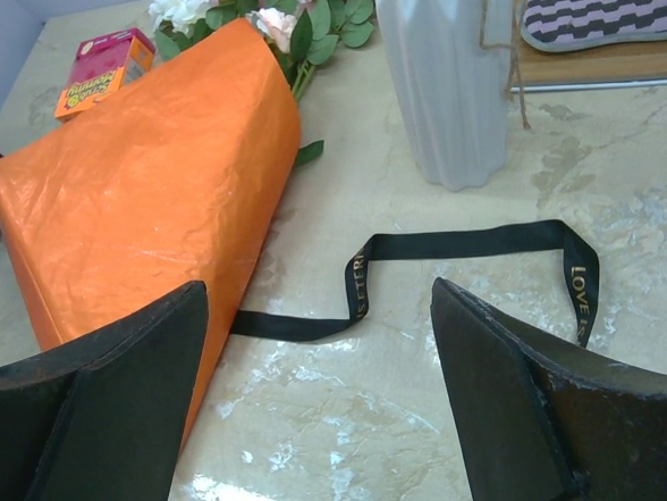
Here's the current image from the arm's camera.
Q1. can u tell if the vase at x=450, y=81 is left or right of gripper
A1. Right.

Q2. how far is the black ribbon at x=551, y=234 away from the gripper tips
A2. 28cm.

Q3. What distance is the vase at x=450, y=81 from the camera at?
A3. 27cm.

